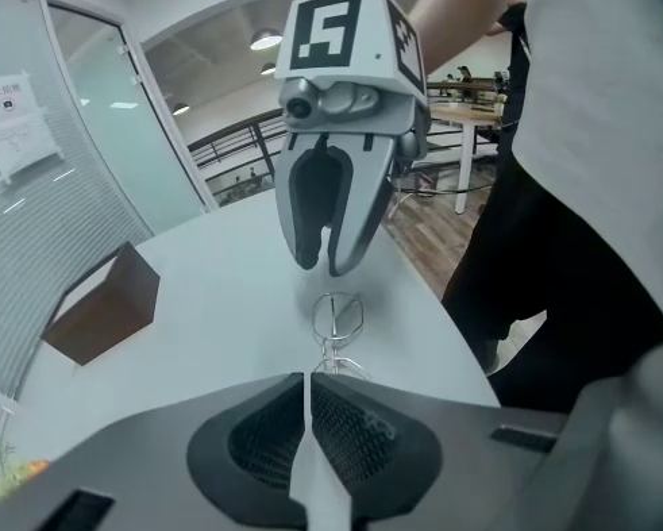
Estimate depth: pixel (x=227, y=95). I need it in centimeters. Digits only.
293.1

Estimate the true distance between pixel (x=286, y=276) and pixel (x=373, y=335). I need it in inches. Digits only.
5.3

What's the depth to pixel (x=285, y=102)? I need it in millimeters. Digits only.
116

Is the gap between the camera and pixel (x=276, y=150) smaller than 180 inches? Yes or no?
Yes.

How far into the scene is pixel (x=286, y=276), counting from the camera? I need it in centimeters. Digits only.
25.7

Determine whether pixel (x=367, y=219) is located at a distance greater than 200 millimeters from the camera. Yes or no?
No.

